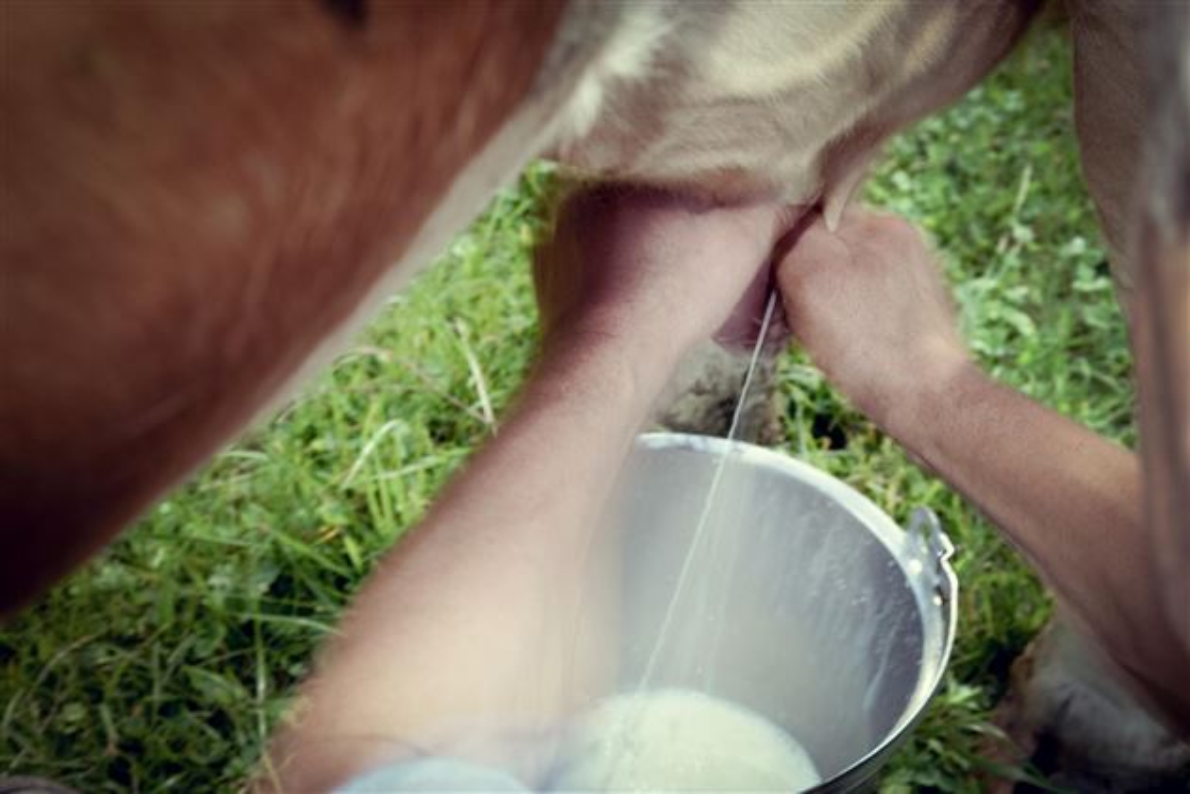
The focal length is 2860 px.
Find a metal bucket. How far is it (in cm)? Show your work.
Pixel: (779, 596)
Endpoints: (624, 494), (930, 694)
Span in the image = sqrt((930 - 624)^2 + (694 - 494)^2) = 366 px
Actual span ≈ 23.0 cm
Depth = focal length * actual span / span in the image = 2860 * 23.0 / 366 = 179.7 cm
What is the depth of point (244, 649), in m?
1.835
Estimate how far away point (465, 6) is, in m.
1.097
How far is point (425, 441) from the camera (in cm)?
195.4
